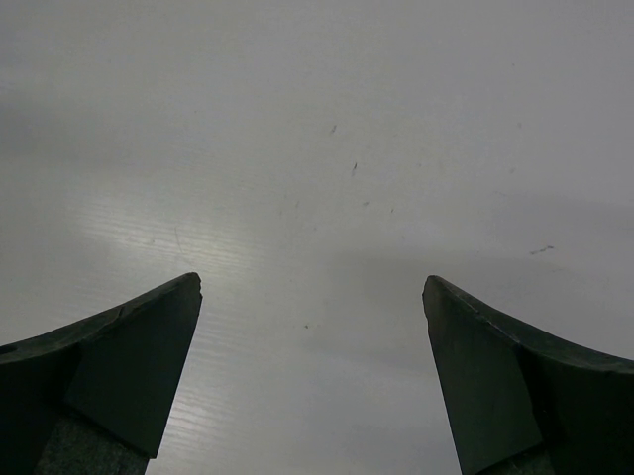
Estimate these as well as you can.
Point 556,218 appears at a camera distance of two hundred eighty-seven millimetres.
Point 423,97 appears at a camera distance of three hundred ten millimetres.
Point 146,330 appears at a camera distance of one hundred five millimetres.
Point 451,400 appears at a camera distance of one hundred sixteen millimetres.
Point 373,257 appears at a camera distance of two hundred eighty-one millimetres.
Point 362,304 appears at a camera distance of two hundred seventy-three millimetres.
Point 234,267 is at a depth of two hundred seventy-nine millimetres.
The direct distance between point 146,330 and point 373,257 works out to one hundred ninety-five millimetres.
